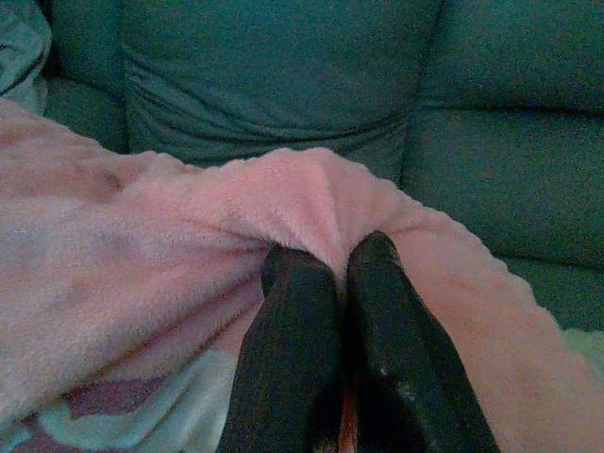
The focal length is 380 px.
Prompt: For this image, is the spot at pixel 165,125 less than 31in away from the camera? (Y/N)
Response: Y

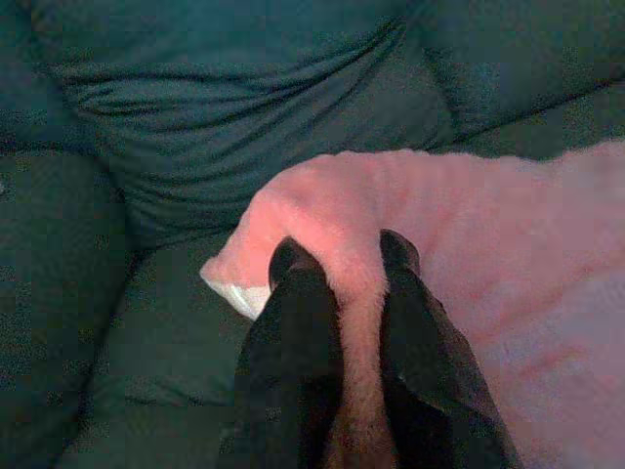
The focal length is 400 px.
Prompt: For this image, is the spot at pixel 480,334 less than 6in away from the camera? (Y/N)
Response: Y

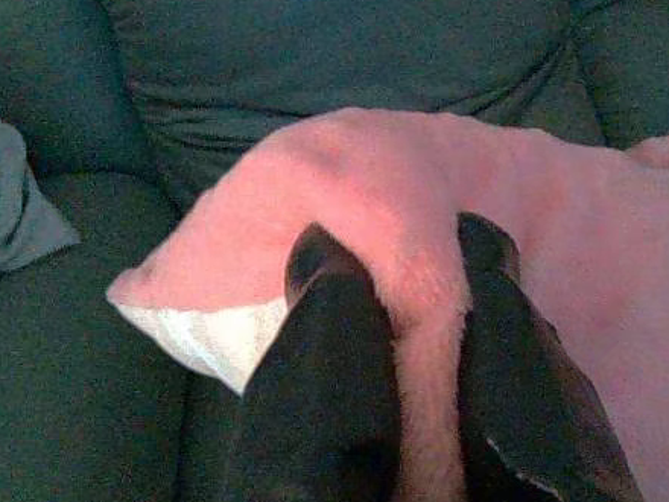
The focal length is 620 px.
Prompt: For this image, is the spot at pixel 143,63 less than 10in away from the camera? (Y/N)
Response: N

